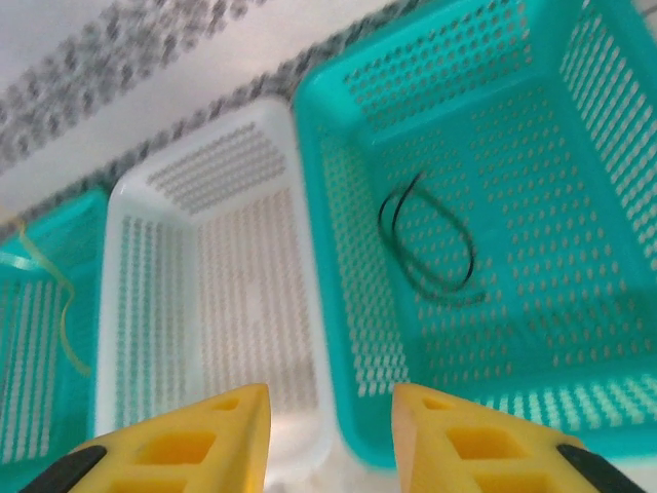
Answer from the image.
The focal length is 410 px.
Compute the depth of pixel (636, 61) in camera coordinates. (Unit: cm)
26.1
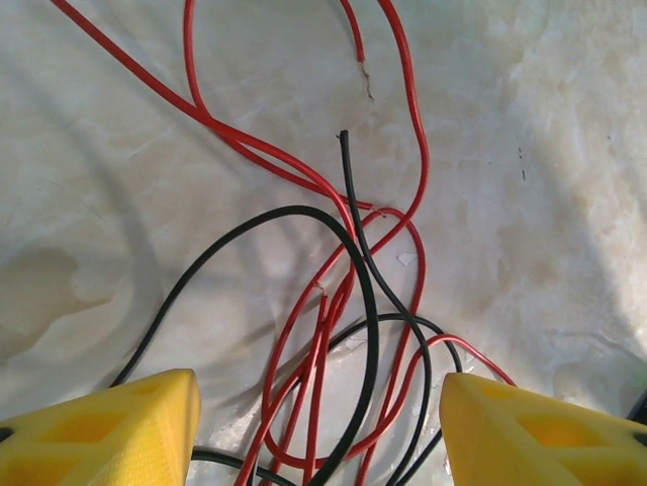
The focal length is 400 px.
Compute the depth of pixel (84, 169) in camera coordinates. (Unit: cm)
13.4
